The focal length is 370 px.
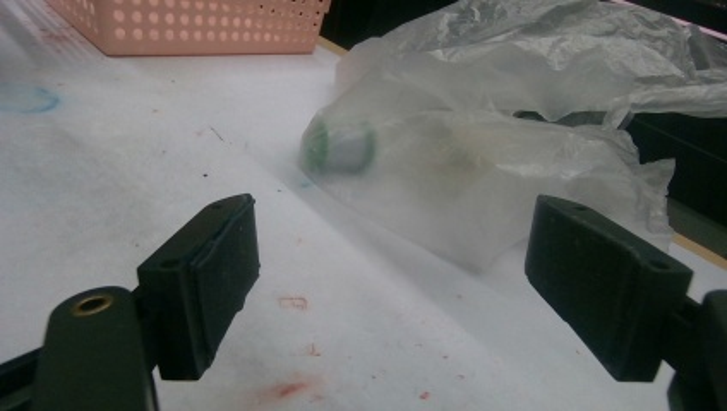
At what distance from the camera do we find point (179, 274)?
65 millimetres

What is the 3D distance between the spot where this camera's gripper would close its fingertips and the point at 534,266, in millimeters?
40

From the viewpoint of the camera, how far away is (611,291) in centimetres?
7.4

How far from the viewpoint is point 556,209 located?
89 mm

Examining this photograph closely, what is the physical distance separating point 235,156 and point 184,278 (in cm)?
22.3

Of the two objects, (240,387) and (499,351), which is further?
(499,351)

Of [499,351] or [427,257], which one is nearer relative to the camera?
[499,351]

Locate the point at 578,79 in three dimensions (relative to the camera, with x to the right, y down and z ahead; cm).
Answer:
(12.1, -7.1, 20.8)

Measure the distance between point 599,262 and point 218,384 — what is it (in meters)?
0.140

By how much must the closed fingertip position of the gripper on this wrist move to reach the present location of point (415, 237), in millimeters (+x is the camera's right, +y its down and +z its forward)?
(28, 15, 145)

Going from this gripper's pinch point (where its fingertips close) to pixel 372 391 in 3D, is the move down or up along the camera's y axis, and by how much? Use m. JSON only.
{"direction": "down", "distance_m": 0.075}

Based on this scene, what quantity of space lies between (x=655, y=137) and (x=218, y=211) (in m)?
1.749

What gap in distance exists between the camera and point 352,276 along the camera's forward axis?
0.700 feet

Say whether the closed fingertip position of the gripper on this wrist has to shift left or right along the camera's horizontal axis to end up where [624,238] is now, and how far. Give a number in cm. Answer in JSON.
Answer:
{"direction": "right", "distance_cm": 4.4}

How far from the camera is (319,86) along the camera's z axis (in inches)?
17.10

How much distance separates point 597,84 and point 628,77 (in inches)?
0.58

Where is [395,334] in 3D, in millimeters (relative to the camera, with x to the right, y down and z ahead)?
(17, 66, 190)

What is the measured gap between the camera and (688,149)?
4.413 feet

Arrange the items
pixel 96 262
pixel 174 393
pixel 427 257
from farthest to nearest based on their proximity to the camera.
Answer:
pixel 427 257
pixel 96 262
pixel 174 393

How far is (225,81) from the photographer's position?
37.3 cm

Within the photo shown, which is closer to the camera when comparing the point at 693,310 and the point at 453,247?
the point at 693,310

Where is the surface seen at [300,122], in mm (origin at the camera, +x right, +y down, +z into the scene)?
(-58, -77, 348)

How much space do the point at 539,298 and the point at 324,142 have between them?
18.1cm

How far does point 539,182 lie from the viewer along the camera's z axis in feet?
0.705

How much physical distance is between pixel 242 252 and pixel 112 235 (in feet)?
0.458

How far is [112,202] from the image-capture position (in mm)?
205

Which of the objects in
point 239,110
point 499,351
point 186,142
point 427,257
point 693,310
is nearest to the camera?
point 693,310
